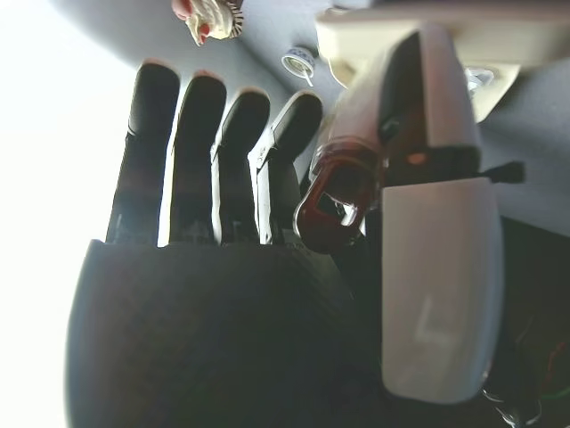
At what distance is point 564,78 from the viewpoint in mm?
213

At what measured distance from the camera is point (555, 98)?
236 millimetres

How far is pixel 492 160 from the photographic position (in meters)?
0.39
